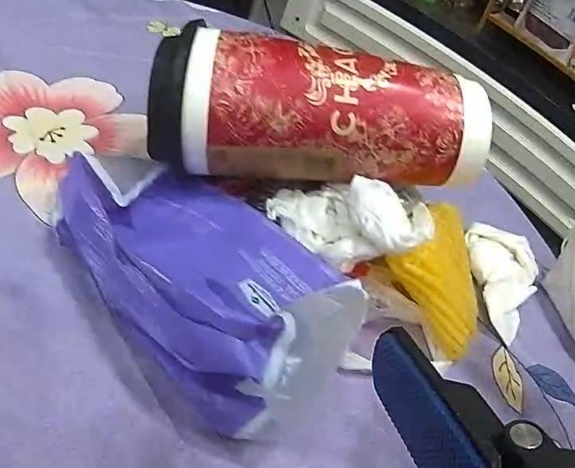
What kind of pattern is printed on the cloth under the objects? Floral
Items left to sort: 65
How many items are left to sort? There are 65 items left to sort.
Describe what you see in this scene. A red cup with a black lid lies on its side on a light purple surface with a flower design. Around it are a crumpled purple bag, some wadded white tissues and a yellow ribbed item. Part of a dark device pokes in at the lower right.
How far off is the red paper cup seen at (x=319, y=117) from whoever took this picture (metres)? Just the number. 0.229
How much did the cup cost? Can't tell from the photo.
